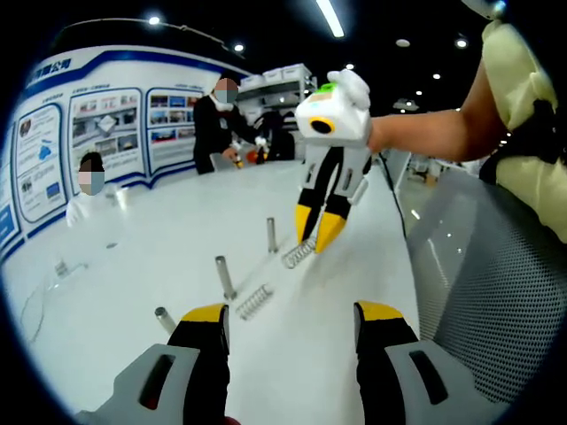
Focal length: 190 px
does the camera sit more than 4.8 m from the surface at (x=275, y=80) no
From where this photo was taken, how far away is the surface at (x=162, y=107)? 1.612 m
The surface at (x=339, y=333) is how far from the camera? 0.157 m
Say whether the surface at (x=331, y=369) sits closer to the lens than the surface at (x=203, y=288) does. yes
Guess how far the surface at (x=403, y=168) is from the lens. 0.867 m
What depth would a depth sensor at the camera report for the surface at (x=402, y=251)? 0.283 m
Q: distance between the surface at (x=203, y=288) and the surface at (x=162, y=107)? 2.446 m
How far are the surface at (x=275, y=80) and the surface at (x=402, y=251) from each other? 2.605 m
